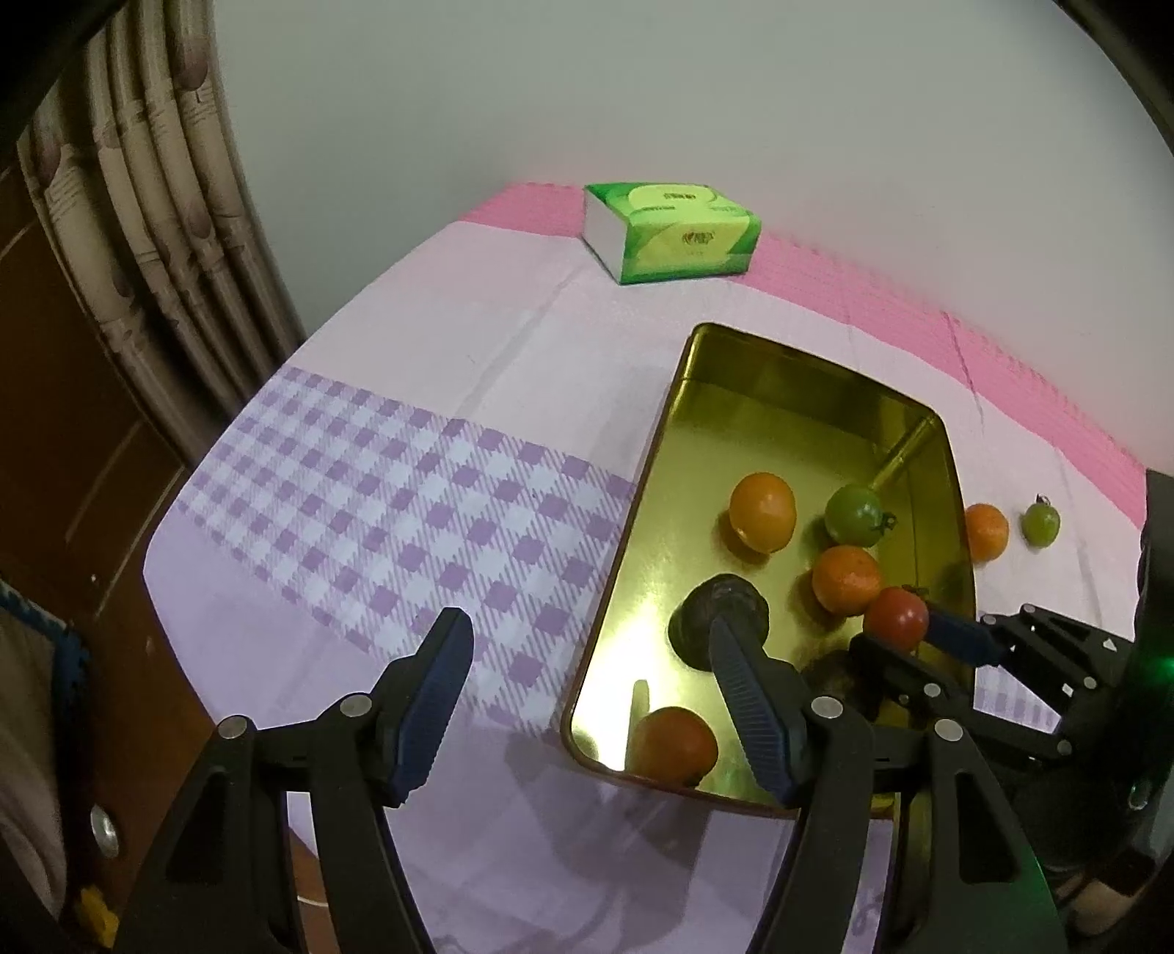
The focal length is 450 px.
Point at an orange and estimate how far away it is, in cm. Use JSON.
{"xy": [760, 501], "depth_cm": 20.1}
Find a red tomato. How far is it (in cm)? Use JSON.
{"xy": [894, 617], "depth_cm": 15.4}
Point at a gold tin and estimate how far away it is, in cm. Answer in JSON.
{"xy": [748, 402], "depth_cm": 27.2}
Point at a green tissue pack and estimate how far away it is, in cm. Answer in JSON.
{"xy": [646, 230], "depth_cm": 30.1}
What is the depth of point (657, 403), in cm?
26.9
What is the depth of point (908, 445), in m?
0.247
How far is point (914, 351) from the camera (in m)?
0.335
